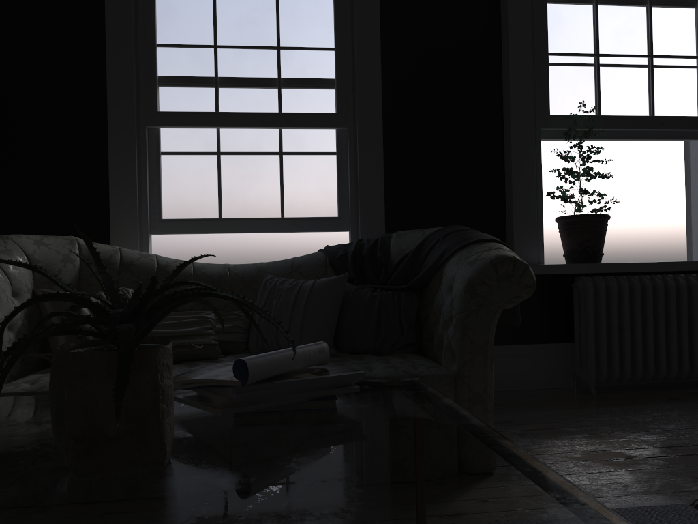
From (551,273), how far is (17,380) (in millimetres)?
3287

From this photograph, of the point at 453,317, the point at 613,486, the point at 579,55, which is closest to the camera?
the point at 613,486

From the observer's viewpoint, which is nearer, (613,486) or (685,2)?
(613,486)

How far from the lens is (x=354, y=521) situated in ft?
2.41

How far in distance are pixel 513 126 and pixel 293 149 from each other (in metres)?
1.58

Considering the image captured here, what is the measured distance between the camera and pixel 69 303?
3062mm

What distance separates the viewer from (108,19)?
399cm

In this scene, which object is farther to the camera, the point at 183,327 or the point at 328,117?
the point at 328,117

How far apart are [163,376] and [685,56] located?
193 inches

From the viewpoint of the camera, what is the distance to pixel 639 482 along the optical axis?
2453 mm

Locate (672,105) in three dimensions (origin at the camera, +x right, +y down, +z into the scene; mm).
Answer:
(2431, -1267, 4542)

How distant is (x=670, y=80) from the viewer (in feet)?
14.9

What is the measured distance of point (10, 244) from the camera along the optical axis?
307cm

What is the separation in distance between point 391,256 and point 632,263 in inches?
75.2

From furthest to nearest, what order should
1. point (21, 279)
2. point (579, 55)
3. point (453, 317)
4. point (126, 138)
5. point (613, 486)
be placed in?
point (579, 55) → point (126, 138) → point (21, 279) → point (453, 317) → point (613, 486)

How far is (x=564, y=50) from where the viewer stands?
4.44m

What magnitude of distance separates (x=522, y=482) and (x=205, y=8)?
13.4 feet

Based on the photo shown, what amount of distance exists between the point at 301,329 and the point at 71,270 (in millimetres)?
1302

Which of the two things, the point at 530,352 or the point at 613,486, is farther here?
the point at 530,352

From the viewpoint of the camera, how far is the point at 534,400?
405cm

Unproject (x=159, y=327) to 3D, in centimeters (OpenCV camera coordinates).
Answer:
(-95, 27, 304)

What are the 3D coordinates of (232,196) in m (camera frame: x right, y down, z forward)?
(-0.81, -0.54, 4.19)

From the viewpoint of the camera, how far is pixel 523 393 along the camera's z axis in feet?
14.1
